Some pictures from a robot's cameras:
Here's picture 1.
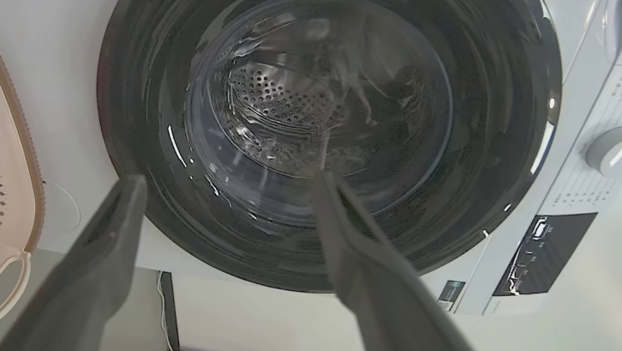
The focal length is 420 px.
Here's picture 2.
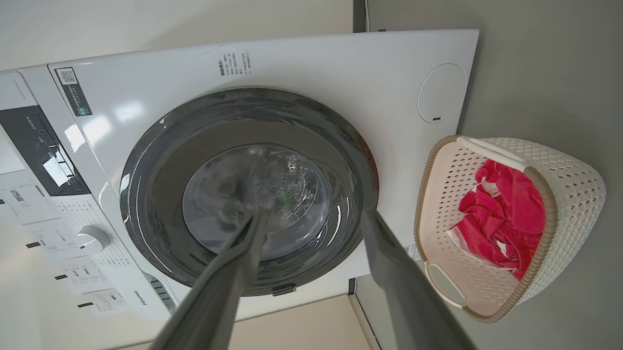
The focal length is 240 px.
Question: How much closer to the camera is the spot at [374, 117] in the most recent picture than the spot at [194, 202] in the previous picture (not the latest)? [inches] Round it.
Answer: 4

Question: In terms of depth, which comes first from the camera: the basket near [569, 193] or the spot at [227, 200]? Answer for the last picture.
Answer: basket near [569, 193]

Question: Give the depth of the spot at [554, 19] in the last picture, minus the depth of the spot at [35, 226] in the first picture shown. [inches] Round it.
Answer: -7

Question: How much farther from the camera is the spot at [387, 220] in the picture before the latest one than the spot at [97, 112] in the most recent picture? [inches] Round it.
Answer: 8

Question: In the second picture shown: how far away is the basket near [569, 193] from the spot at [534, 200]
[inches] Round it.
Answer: 3

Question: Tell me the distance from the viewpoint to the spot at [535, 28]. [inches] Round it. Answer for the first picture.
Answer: 17

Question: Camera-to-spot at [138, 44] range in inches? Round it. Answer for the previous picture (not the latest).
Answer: 17

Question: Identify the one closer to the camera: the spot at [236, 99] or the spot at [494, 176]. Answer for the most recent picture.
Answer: spot at [236, 99]

